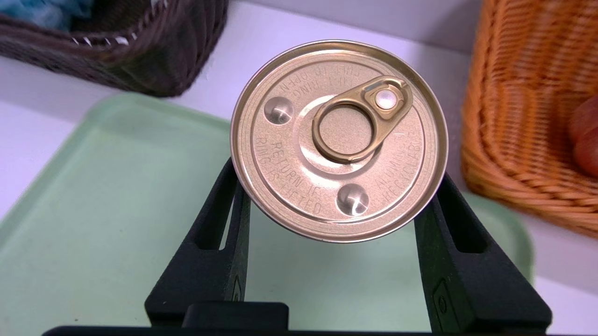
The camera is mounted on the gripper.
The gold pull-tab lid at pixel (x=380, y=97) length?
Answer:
close to 0.036 metres
